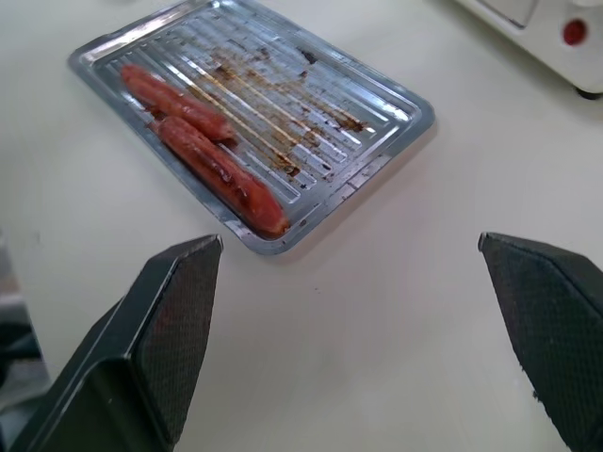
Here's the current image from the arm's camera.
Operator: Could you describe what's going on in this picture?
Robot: A ribbed metal tray with two reddish sausages and some brown, burnt-looking residue sits on a white surface. Two dark gripper fingers reach in from the bottom corners, open and empty. Part of a white object with a red round spot is visible at the top right.
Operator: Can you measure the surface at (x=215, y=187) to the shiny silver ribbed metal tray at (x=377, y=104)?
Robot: 12.0 centimeters
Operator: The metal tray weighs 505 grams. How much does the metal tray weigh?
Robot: 505 grams
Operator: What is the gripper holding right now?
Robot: Nothing, it's empty.
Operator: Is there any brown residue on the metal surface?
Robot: Yes, there is.
